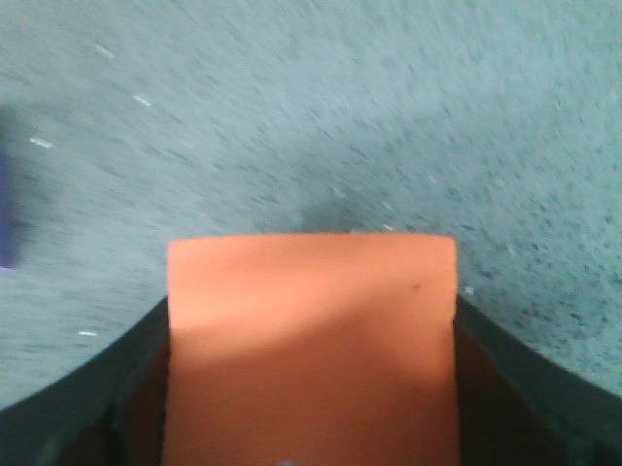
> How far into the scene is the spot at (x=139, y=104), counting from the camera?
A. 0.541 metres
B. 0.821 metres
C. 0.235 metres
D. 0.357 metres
C. 0.235 metres
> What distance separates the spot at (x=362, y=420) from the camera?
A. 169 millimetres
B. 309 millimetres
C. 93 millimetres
C. 93 millimetres
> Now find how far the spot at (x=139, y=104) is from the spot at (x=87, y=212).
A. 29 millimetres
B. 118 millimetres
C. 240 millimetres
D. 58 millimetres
D. 58 millimetres
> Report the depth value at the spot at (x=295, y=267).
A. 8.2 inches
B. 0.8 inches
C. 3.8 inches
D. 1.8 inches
C. 3.8 inches
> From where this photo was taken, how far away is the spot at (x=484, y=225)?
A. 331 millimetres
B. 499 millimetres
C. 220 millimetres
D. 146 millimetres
C. 220 millimetres
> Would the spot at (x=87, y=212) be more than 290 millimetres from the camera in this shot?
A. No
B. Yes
A. No
